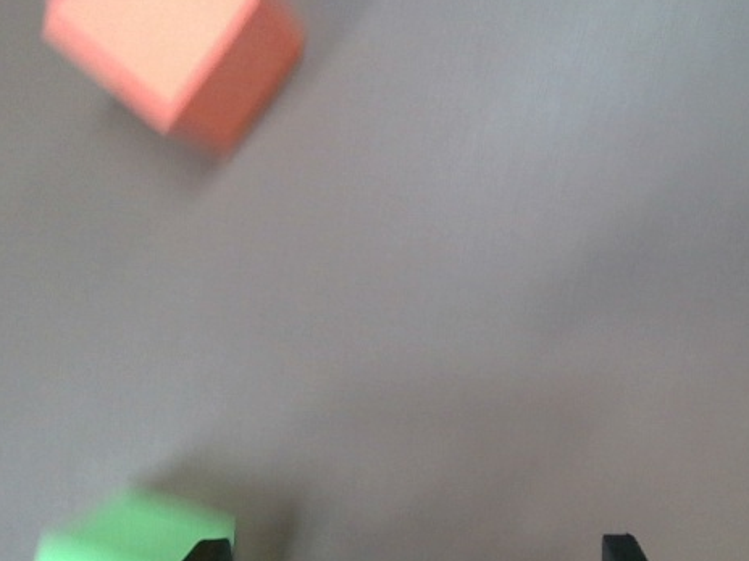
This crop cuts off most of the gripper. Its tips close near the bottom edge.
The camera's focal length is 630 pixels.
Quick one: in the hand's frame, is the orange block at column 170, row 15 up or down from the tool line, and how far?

It's 16.2cm up.

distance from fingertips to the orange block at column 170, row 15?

About 20.5cm straight-line.

